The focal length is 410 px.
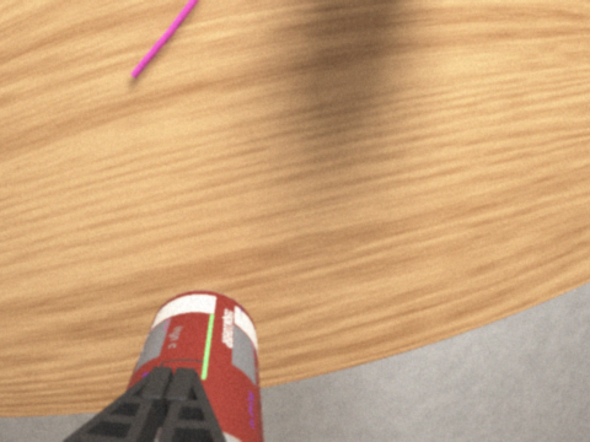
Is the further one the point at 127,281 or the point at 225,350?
the point at 127,281

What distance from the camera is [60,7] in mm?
183

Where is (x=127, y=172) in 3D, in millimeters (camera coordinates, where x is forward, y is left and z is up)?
(213, 94, 28)

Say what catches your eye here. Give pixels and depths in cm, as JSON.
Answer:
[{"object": "can", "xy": [215, 352], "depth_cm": 17.3}]

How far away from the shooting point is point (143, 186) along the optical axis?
8.53 inches

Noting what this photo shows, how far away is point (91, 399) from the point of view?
0.249m

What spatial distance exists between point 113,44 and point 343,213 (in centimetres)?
16.3

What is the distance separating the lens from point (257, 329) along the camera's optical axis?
9.79 inches

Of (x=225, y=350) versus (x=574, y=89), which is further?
(x=574, y=89)

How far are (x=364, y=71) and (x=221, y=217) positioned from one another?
11.6cm

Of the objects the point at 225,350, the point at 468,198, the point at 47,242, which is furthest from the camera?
the point at 468,198

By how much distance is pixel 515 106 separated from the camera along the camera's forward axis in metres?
0.233

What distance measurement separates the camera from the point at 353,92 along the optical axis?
218mm

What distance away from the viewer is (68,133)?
0.665ft

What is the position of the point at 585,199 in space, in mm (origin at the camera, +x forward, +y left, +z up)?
(259, -225, 16)

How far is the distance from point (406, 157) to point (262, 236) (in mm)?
96

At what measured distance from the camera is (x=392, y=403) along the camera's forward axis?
1.389 metres

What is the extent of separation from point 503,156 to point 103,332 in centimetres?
28.4
